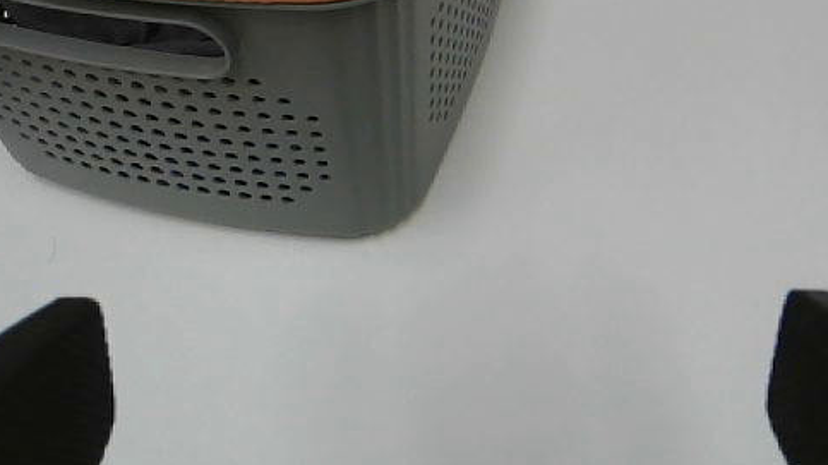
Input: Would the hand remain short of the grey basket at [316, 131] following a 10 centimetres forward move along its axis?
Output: Yes.
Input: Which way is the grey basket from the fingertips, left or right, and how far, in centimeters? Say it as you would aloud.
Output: Five centimetres left.
